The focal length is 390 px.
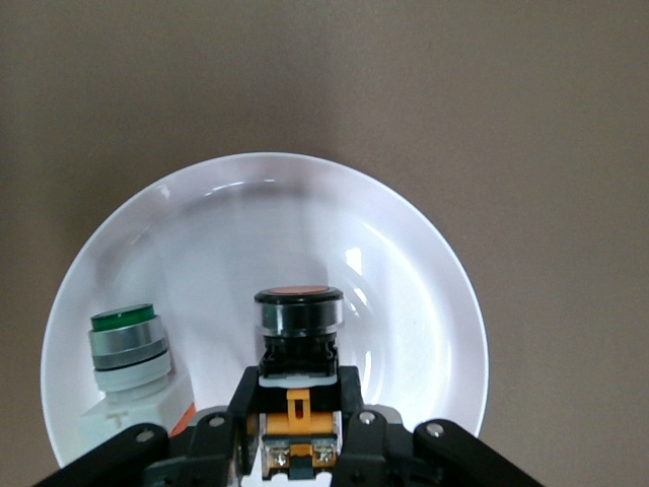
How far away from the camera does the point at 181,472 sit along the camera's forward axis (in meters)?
0.088

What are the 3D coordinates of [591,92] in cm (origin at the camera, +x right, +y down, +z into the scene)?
(12.8, -7.4, 18.8)

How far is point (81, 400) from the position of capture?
0.516ft

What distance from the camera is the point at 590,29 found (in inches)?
7.35

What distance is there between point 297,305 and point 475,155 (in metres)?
0.111

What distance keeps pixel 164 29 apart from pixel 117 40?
2.1 cm

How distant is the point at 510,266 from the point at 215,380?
0.483 ft

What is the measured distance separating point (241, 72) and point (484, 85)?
0.113 meters

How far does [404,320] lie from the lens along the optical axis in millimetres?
177

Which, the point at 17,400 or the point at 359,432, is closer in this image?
the point at 359,432

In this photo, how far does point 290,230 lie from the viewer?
0.569 feet

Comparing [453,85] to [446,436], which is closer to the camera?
[446,436]

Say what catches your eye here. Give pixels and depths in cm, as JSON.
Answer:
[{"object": "orange switch", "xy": [297, 335], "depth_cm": 14.4}, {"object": "green-tipped switch", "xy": [127, 350], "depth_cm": 14.5}]

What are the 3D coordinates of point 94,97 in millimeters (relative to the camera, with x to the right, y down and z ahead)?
(-103, -65, 172)

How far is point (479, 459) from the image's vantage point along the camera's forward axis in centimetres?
9.6

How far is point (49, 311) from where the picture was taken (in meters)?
0.173

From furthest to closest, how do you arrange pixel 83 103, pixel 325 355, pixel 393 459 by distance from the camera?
pixel 83 103, pixel 325 355, pixel 393 459

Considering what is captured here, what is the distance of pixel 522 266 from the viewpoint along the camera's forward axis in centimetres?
18.8
